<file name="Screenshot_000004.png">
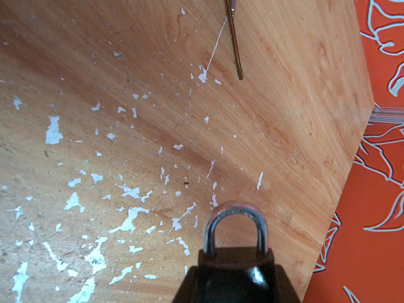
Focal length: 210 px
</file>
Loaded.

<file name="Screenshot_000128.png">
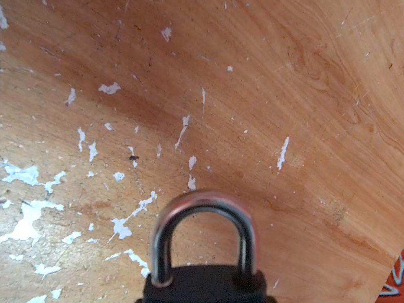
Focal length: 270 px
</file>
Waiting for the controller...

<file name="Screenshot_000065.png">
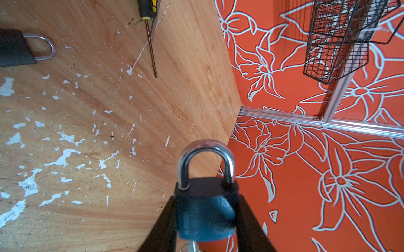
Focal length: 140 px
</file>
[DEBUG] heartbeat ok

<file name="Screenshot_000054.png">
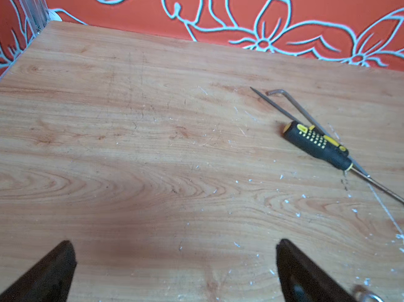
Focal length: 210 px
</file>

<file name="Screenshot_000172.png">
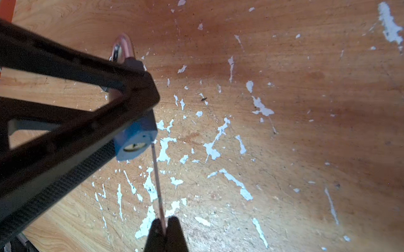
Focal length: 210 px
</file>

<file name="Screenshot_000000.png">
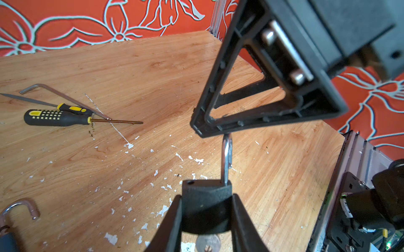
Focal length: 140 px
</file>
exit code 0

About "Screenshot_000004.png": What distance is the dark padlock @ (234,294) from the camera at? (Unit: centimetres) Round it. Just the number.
8
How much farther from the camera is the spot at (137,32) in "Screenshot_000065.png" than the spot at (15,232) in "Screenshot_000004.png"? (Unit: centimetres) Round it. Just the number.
9
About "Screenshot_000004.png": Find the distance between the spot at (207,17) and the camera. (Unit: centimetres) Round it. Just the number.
23
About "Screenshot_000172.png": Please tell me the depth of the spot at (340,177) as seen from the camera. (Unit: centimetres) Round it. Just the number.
16
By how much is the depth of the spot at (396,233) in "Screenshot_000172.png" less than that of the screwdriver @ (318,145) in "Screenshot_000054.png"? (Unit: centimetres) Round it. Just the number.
17
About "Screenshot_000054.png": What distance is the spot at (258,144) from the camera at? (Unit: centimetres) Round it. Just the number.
32
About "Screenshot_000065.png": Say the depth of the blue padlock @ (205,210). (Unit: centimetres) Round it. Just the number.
8
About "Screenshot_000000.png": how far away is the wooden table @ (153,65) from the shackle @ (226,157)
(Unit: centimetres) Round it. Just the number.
44
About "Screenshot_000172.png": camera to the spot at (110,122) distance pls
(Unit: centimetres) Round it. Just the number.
7
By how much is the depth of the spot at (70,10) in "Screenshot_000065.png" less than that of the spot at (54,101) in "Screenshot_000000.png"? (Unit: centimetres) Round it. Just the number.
12
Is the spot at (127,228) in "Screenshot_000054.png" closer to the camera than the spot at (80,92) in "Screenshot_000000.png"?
Yes.
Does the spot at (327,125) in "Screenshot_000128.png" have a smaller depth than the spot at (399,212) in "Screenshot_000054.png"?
Yes.
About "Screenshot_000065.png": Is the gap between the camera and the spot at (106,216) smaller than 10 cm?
No.
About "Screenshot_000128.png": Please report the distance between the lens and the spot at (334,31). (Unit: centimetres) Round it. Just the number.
23
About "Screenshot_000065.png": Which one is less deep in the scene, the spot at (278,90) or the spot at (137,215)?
spot at (137,215)
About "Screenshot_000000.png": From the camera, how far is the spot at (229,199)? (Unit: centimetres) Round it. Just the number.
9
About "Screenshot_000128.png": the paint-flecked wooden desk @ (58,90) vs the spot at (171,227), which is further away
paint-flecked wooden desk @ (58,90)
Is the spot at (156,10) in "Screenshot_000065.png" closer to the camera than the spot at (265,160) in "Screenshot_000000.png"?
Yes.
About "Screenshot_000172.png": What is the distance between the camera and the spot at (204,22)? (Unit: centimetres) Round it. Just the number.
21
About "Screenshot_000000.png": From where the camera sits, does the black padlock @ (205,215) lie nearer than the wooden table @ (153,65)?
Yes.
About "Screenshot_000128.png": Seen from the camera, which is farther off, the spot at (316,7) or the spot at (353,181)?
spot at (353,181)
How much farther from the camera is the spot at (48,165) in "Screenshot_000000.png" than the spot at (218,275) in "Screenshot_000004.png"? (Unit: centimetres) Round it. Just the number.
15
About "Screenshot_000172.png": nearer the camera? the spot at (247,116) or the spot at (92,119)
spot at (92,119)
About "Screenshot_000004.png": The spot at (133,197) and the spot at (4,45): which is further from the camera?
spot at (133,197)
